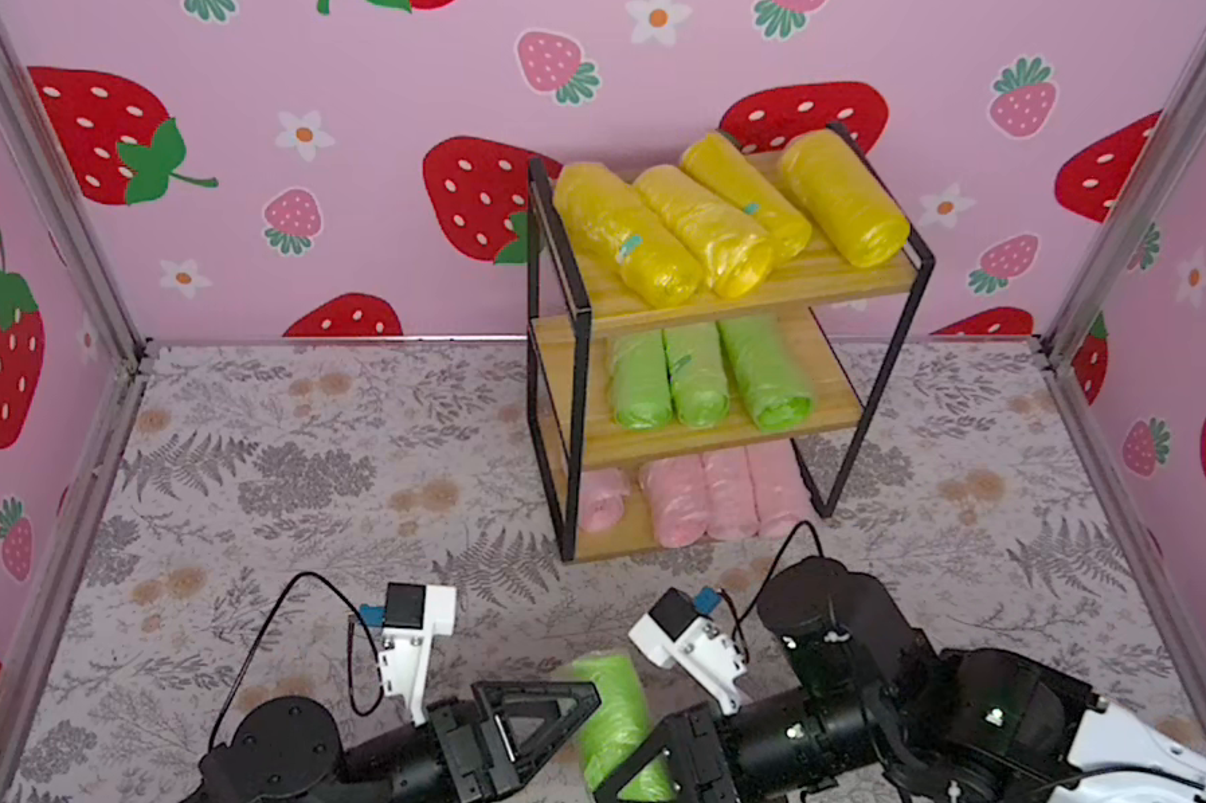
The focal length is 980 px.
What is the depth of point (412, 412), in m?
1.168
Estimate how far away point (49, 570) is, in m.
1.083
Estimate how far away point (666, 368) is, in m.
0.934
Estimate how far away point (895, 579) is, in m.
1.018
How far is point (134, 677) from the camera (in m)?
0.955
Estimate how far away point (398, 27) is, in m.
0.955
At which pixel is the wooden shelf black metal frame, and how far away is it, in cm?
(713, 423), 91.4 cm
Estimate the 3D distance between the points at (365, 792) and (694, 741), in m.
0.200
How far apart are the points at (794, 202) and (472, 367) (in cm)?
49.7
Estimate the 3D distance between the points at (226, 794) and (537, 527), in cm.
59.1
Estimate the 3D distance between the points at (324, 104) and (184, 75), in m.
0.138
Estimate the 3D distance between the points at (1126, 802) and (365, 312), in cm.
97.7
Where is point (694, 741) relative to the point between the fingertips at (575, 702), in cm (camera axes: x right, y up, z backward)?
7.2, -1.1, 4.6
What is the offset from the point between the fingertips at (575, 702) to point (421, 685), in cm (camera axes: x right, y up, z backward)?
-9.7, 2.1, 3.7
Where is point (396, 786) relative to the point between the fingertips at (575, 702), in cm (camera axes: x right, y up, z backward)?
-10.8, -3.2, 6.5
